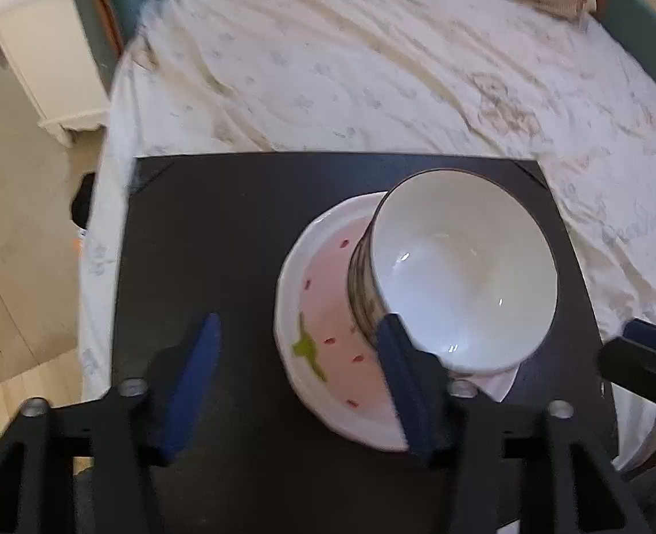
Please compute the straight-line distance between the pink plate seen at 322,315 and the white floral bedsheet seen at 351,51. A rough figure will do. 376 mm
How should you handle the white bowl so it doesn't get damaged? Grip gently; avoid dropping it.
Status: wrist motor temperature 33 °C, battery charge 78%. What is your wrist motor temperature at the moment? 33 °C
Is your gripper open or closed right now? It's open.
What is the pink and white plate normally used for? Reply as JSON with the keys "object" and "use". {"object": "plate", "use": "serving or holding food"}
